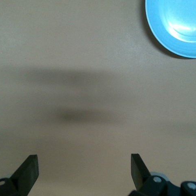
What's the range from the camera to the point at [32, 146]? (Unit: mm) Use a full sentence.
The z-distance from the camera to the point at [32, 146] is 384 mm.
please estimate depth for the blue plate near [188, 28]
(Unit: mm) Use a full sentence.
The blue plate near [188, 28] is at a depth of 295 mm.
camera to the point at [48, 140] distance pls
(Unit: mm) Use a full sentence.
In camera coordinates, the point at [48, 140] has a depth of 377 mm.
Need depth of the point at [158, 141] from the camera. (Unit: mm) Use a full sentence.
By my estimate, the point at [158, 141] is 357 mm from the camera.
I'd like the distance from the camera to the point at [160, 135]. (Unit: mm) Use a full sentence.
The point at [160, 135] appears at a camera distance of 353 mm.
Depth to the point at [79, 79], please. (Unit: mm) Use a full sentence.
Measured from the camera, the point at [79, 79] is 337 mm away.
Tell me the distance between the camera and the point at [178, 109]. (Unit: mm) Use a full sentence.
The range from the camera to the point at [178, 109] is 336 mm.
